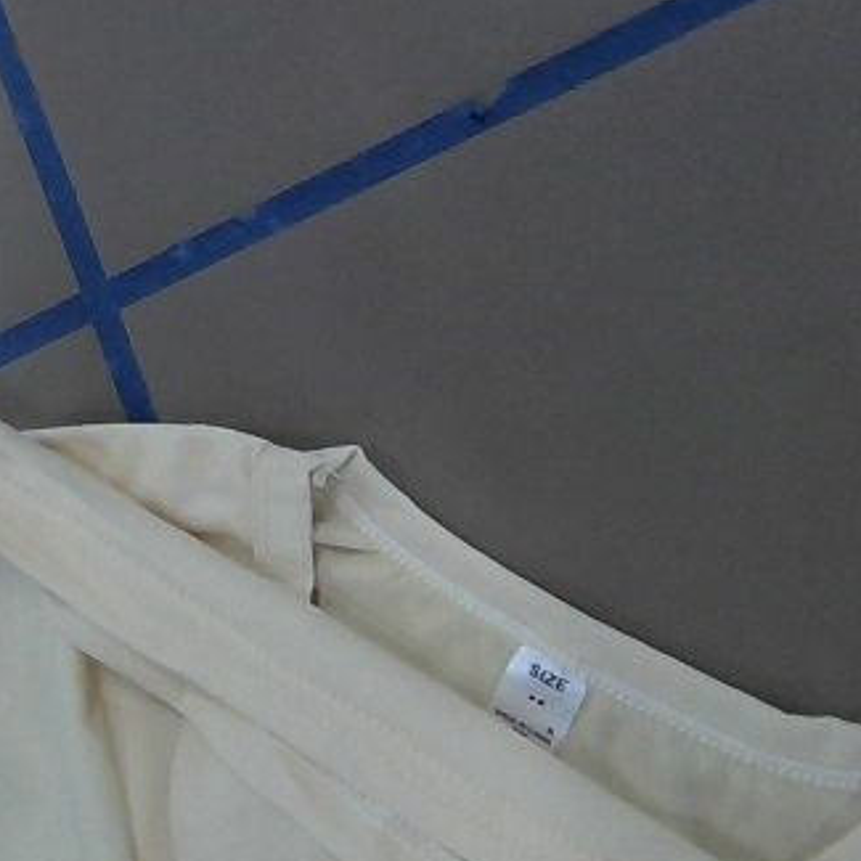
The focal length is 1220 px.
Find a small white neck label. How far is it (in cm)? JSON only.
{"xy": [536, 698], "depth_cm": 31.9}
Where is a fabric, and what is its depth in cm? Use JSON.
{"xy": [78, 692], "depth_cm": 36.8}
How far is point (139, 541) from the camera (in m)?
0.344
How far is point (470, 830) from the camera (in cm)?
31.9
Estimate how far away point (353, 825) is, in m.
0.333
